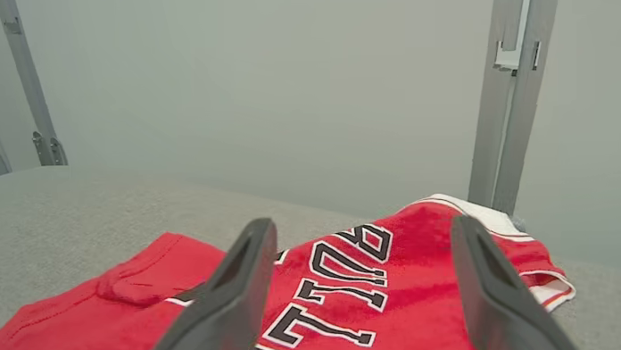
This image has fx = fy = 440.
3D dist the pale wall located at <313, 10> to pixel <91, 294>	444 millimetres
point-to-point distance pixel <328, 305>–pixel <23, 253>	281 millimetres
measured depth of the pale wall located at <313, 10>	600 millimetres
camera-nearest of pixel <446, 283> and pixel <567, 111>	Pixel <446, 283>
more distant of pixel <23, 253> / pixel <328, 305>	Pixel <23, 253>
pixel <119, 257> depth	370 millimetres
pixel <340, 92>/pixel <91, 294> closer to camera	Pixel <91, 294>
